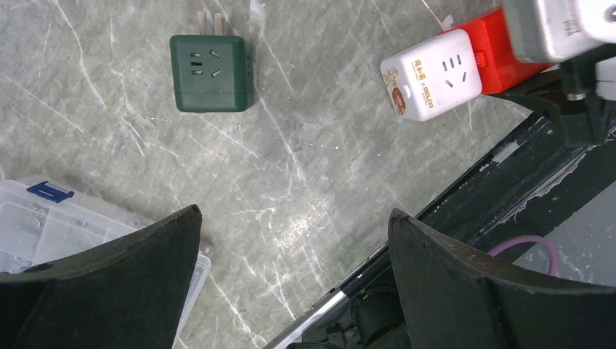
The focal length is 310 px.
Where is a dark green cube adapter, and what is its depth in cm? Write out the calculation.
Location: (211, 58)
Opposite edges: (173, 74), (251, 72)
Span in pixels = sqrt((251 - 173)**2 + (74 - 72)**2) = 78 px
Real span ~ 6.0 cm
Depth = focal length * real span / span in pixels = 310 * 6.0 / 78 = 23.8 cm
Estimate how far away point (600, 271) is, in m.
0.37
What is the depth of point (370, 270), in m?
0.36
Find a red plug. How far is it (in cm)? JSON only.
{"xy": [503, 72], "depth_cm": 23.9}
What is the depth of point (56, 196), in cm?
27.9
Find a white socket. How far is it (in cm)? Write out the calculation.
Location: (431, 74)
Opposite edges: (419, 44), (447, 110)
Span in pixels = sqrt((447 - 419)**2 + (110 - 44)**2) = 72 px
Real span ~ 5.7 cm
Depth = focal length * real span / span in pixels = 310 * 5.7 / 72 = 24.5 cm
